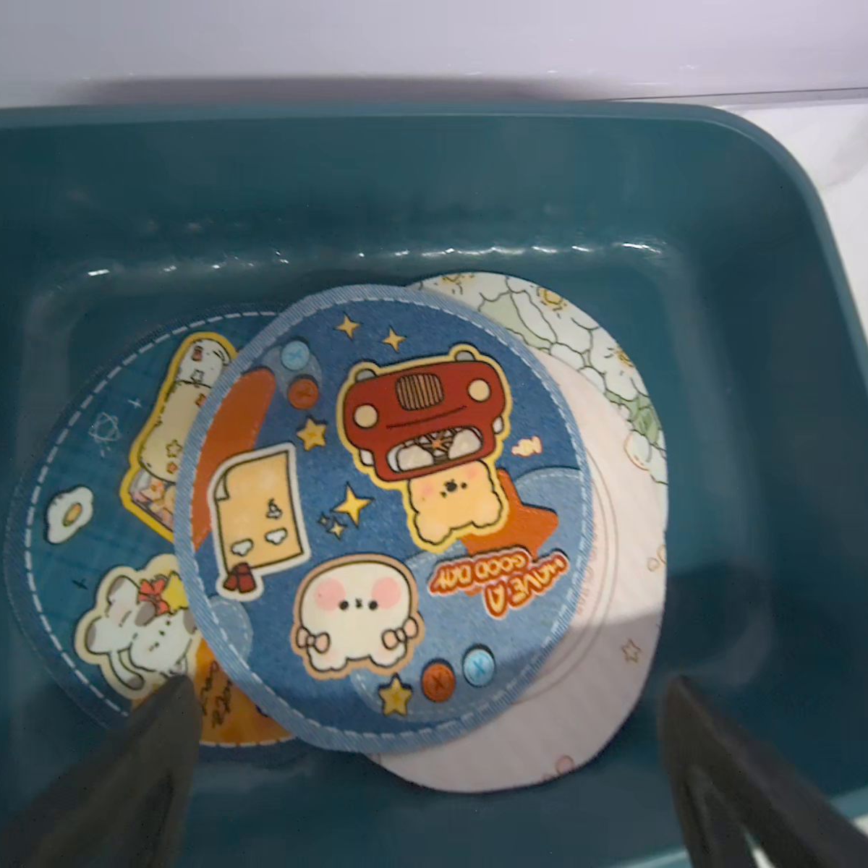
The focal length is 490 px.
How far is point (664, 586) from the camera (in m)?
0.221
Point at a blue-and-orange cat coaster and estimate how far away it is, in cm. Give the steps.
Position in the image: (383, 550)
Edge pixels: (208, 400), (558, 641)
Size in pixels = sqrt((558 - 208)**2 + (641 - 400)**2) = 425 px
Real size ~ 17.4 cm
Depth = focal length * real size / size in pixels = 490 * 17.4 / 425 = 20.1 cm
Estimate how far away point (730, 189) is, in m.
0.216
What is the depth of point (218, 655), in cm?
18.7
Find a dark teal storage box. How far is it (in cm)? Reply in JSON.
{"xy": [45, 230], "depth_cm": 19.3}
